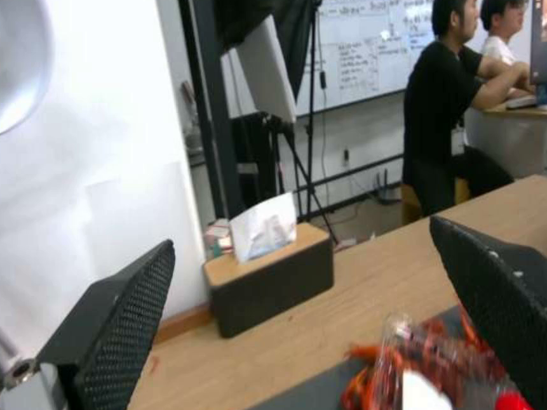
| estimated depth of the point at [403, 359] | 35.1 cm |
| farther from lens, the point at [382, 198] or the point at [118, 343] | the point at [382, 198] |
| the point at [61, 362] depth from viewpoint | 7.0 cm |
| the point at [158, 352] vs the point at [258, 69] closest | the point at [158, 352] |
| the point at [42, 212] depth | 49.1 cm |
